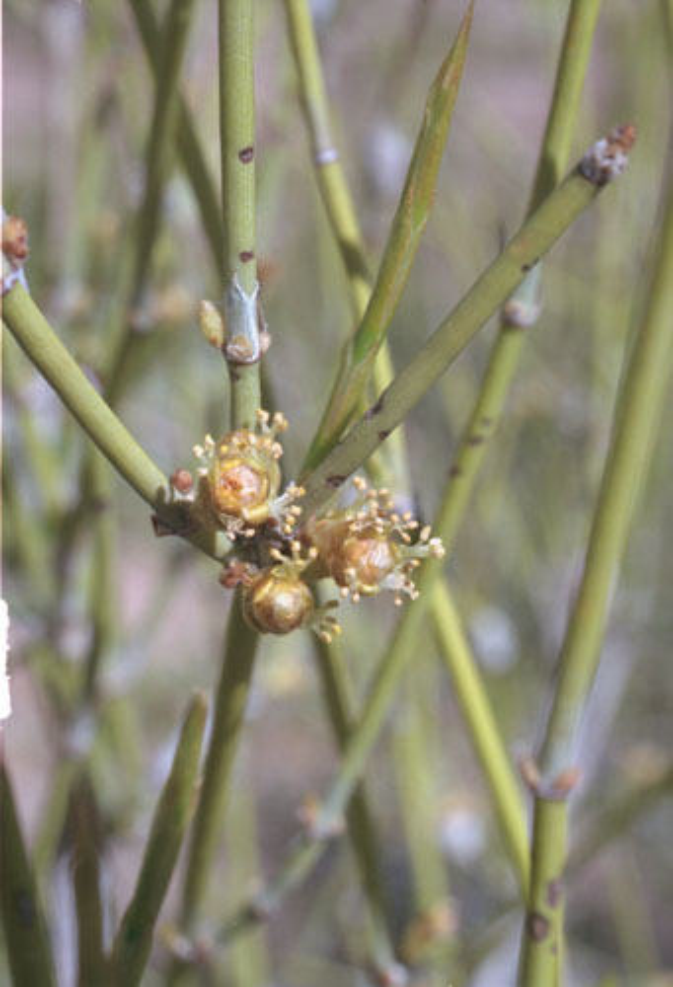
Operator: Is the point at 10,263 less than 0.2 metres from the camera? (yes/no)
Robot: Yes
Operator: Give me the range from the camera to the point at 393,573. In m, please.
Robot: 0.129 metres
